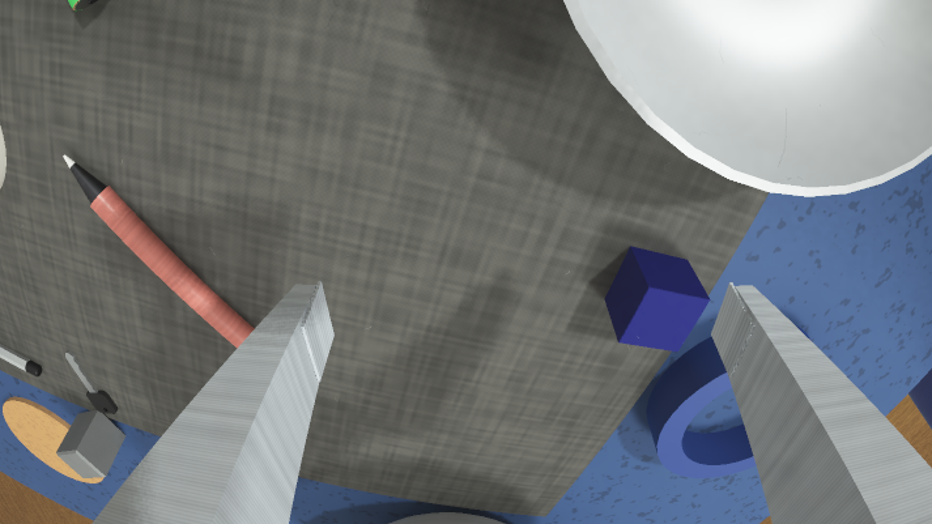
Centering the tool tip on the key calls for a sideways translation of 25 centimeters left.
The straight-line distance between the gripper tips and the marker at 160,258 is 16 centimeters.
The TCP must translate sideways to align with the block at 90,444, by 25 centimeters left.
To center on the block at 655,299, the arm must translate right.
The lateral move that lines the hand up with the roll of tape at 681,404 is 8 centimeters right.
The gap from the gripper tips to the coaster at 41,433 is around 41 centimeters.
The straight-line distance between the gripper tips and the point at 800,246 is 16 centimeters.
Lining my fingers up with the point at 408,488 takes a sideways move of 6 centimeters left.
